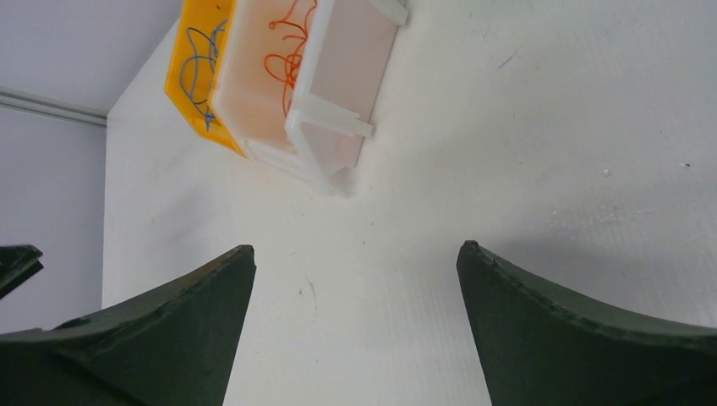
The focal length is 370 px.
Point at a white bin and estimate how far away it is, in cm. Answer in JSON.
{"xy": [302, 137], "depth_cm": 24.3}
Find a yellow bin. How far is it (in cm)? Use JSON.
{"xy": [205, 19], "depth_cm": 38.6}
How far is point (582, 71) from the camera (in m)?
0.200
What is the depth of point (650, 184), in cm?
17.5
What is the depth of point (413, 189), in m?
0.265
